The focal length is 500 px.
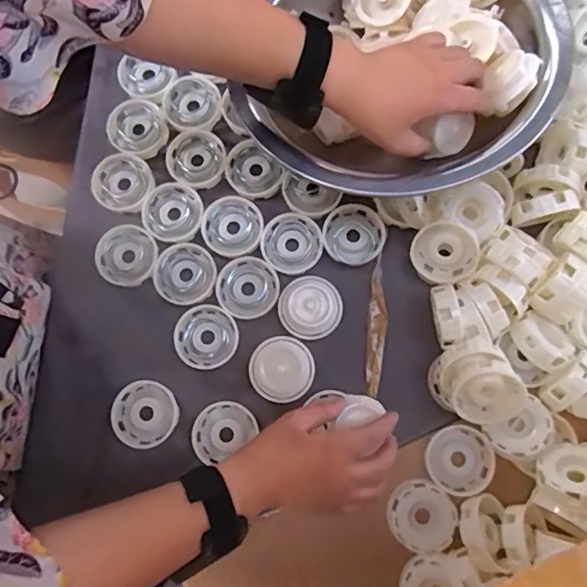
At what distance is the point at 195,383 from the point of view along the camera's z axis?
0.49 m

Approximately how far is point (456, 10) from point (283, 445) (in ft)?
1.30

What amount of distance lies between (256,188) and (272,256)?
76mm

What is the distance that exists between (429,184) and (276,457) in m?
0.25

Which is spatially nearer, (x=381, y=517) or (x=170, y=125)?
(x=381, y=517)

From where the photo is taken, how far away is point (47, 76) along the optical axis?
0.33m

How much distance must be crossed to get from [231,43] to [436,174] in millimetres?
191

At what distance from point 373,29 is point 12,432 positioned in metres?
0.49

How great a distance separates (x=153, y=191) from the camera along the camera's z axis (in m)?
0.53

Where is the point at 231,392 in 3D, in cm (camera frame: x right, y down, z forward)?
(-6.1, 9.6, 48.8)

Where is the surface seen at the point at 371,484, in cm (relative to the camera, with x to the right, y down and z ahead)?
(5.9, 14.5, 38.4)

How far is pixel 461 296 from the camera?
461 mm

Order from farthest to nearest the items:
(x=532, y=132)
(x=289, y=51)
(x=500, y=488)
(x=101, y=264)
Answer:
1. (x=101, y=264)
2. (x=500, y=488)
3. (x=532, y=132)
4. (x=289, y=51)

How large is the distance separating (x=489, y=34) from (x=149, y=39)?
0.28 meters

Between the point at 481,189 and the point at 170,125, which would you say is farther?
the point at 170,125

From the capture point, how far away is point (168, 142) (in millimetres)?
543

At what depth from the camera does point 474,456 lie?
0.48 meters

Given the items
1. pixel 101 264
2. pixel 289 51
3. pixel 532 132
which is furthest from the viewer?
pixel 101 264

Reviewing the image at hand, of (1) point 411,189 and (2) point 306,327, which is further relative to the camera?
(2) point 306,327

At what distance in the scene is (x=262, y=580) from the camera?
0.45 m

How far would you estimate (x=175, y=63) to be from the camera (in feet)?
1.14

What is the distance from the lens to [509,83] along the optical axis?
420 mm

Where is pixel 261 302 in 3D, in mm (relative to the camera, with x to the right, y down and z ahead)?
(-32, 9, 504)
